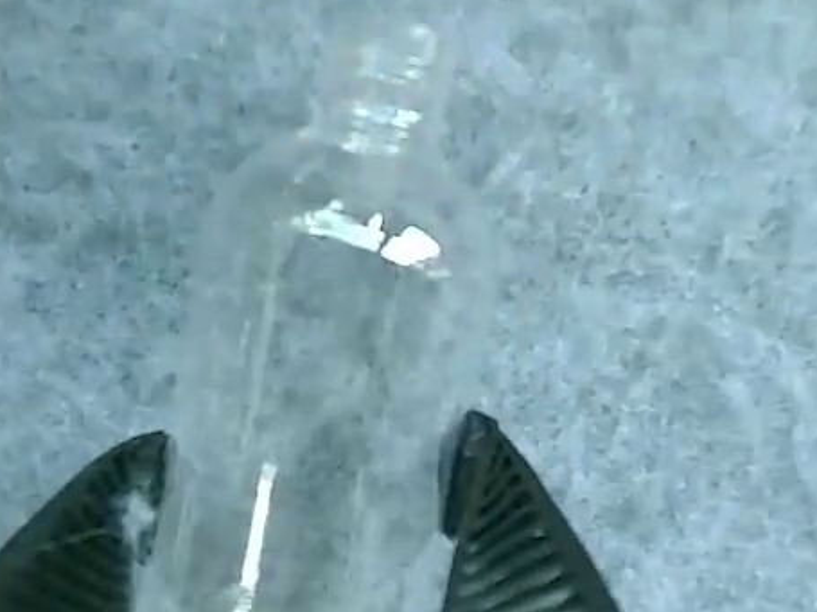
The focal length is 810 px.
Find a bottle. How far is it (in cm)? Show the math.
Position in the image: (334, 304)
Edge pixels: (185, 360), (463, 404)
Apparent size = √((463 - 185)² + (404 - 360)²) = 281 px
Real size ≈ 4.6 cm
Depth = focal length · real size / apparent size = 810 · 4.6 / 281 = 13.3 cm
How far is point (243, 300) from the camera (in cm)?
12.7
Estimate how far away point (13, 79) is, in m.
0.122
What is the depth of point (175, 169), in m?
0.127
